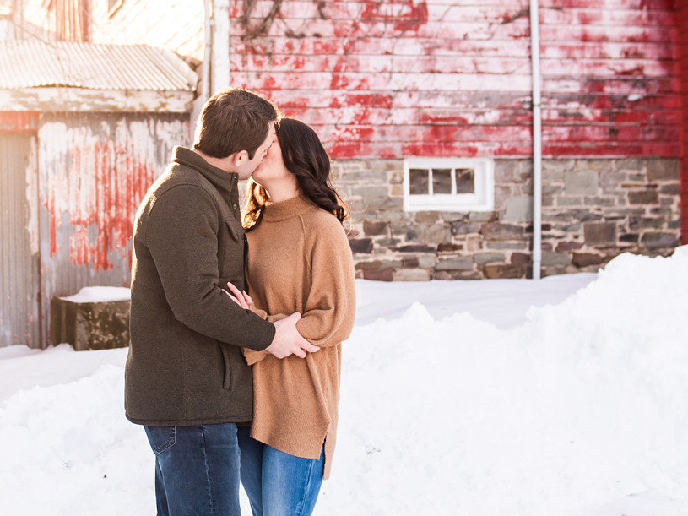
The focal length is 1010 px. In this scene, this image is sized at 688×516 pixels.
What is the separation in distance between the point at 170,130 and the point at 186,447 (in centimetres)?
703

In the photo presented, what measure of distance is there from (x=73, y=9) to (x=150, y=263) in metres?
15.7

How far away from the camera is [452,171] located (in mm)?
10638

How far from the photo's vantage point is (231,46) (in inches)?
385

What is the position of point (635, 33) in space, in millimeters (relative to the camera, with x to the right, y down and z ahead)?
(3110, -2423, 11112)

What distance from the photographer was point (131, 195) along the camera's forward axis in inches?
372

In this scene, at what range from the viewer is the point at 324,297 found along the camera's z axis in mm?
3081

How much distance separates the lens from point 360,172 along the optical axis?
33.5 ft

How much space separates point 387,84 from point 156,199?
757 cm

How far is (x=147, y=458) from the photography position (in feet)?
17.2

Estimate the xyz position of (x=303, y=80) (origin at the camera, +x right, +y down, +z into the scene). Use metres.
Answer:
(-0.42, -1.77, 10.00)

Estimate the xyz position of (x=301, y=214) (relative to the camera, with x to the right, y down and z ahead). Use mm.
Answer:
(-137, -138, 3143)

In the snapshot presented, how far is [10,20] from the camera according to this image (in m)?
8.36

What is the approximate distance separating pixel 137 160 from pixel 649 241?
5596 millimetres

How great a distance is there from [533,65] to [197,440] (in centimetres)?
859

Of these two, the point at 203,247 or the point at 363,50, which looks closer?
the point at 203,247

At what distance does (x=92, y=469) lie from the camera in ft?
17.0

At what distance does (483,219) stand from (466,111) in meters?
1.15

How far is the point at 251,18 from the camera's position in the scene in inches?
386
